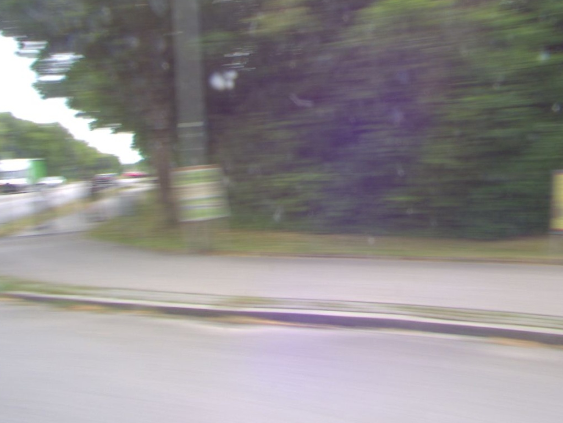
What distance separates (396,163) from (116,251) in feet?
18.5

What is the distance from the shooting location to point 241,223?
12546 millimetres

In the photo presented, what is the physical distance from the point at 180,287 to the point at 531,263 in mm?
4739

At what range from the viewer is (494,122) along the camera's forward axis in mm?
8465

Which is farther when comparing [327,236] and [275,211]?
[275,211]

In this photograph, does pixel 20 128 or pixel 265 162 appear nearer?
pixel 265 162

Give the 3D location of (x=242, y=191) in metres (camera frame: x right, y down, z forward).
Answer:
(-0.95, -0.48, 13.95)

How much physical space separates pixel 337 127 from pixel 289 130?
2310 mm

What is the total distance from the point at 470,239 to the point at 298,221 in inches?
150

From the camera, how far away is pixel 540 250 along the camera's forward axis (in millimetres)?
7617

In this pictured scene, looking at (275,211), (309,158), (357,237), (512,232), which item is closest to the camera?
(512,232)

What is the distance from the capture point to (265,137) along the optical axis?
12.3 metres

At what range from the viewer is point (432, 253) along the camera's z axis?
8.37 meters

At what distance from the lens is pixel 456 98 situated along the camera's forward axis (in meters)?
8.85

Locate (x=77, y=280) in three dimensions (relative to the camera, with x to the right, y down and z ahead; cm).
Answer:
(-291, 95, 836)

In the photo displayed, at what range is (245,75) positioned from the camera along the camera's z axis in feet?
43.7

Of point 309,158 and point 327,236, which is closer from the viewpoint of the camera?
point 327,236

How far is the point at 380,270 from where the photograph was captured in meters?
7.39

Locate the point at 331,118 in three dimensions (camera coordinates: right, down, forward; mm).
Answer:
(1063, -1883, 11294)

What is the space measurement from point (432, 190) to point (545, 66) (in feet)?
9.08

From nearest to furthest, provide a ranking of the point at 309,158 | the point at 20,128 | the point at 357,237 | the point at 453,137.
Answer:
1. the point at 453,137
2. the point at 357,237
3. the point at 309,158
4. the point at 20,128

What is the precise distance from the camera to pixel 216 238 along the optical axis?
11833 mm

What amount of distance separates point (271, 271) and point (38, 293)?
3103 mm
